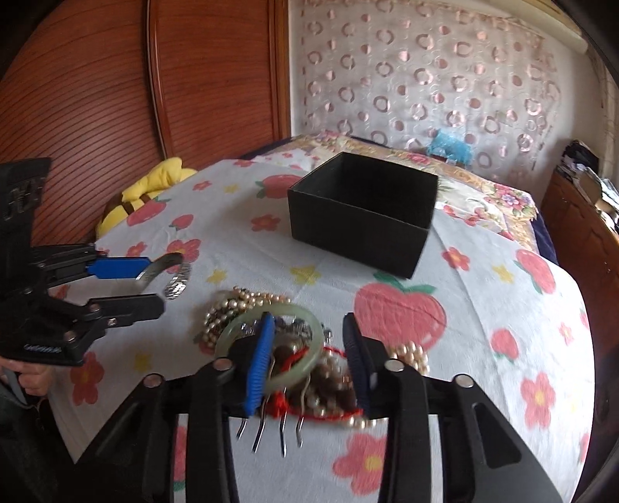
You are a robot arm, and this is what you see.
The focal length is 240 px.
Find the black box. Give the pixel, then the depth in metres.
column 359, row 228, 0.193 m
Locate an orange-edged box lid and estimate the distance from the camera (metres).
I'd need a view that shows the orange-edged box lid, and this one doesn't.
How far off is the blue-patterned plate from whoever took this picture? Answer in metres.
I don't see the blue-patterned plate anywhere in the frame.
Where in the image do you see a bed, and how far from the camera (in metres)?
column 503, row 247, 0.232 m
